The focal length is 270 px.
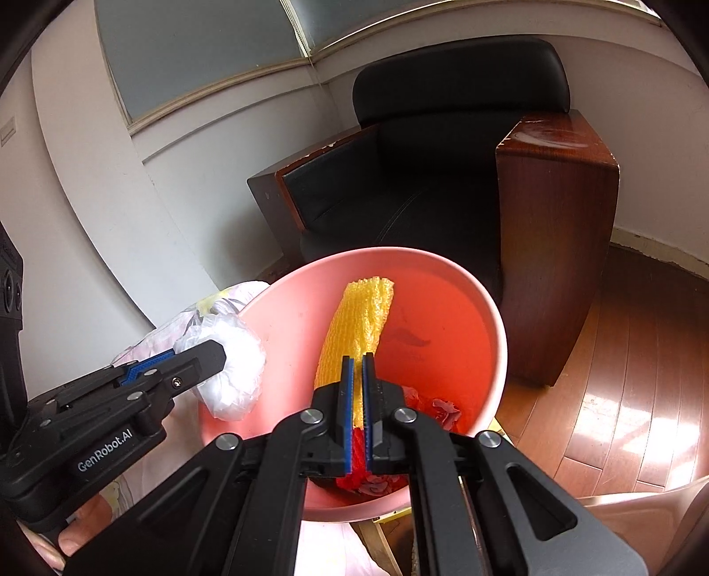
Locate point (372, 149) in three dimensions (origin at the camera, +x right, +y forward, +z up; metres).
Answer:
(0.060, 0.878, 0.506)

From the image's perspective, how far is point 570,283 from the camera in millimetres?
333

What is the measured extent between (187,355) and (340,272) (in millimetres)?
175

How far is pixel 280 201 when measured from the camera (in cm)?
71.6

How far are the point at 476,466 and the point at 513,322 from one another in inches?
19.43

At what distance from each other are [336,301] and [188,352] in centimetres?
18.0

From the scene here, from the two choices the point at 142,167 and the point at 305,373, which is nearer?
the point at 305,373

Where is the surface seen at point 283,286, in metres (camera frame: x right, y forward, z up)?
(-0.070, 0.260, 0.006)

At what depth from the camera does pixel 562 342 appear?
41.1cm

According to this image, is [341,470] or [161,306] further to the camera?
[161,306]

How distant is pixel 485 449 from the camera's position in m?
0.062

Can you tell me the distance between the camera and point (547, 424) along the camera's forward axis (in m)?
0.460

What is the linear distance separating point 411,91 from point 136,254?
106.8 centimetres

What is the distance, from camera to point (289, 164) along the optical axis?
67.1cm

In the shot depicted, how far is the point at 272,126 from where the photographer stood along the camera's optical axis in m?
1.071

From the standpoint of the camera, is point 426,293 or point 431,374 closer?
point 426,293

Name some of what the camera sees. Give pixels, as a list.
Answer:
- yellow foam fruit net (359, 323)

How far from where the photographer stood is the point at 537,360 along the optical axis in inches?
19.17
